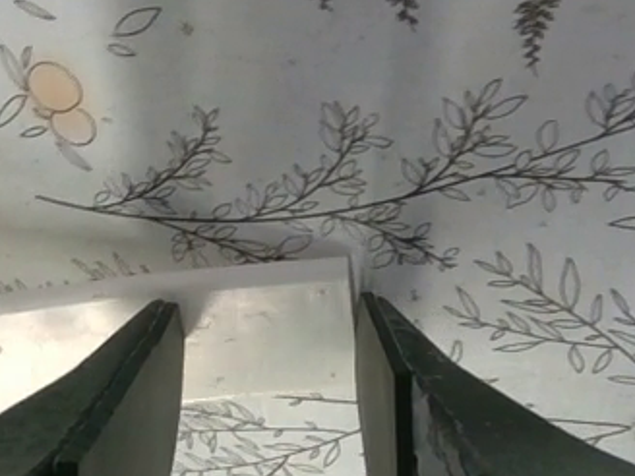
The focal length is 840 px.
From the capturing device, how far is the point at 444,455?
3.16 inches

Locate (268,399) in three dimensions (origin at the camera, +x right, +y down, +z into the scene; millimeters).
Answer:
(-11, 34, 176)

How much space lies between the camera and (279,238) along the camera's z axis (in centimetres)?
14.9

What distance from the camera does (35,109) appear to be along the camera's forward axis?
0.14 m

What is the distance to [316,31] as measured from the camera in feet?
0.41

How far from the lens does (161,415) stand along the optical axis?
127mm

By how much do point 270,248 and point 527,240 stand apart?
4.5 cm

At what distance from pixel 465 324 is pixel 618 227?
0.107ft

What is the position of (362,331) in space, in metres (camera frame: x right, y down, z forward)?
(0.007, 0.016, 0.143)

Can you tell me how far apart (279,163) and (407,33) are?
0.104 ft

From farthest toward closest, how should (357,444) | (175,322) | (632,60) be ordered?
(357,444) → (175,322) → (632,60)

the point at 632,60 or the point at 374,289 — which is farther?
the point at 374,289

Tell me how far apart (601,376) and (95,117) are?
0.325 ft

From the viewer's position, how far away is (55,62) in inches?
5.42

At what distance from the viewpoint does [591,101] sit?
0.395ft

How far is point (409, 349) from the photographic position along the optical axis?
11.5 centimetres

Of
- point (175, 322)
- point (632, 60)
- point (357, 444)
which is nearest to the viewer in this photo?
point (632, 60)

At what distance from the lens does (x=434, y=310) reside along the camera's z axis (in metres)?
0.15

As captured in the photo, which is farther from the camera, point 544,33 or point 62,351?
point 62,351

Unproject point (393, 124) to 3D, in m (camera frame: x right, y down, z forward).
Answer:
(0.012, -0.018, 0.130)

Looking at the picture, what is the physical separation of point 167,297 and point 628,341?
80mm

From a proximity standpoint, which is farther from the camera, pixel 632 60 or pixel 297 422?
pixel 297 422

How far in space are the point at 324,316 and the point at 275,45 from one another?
0.167 feet
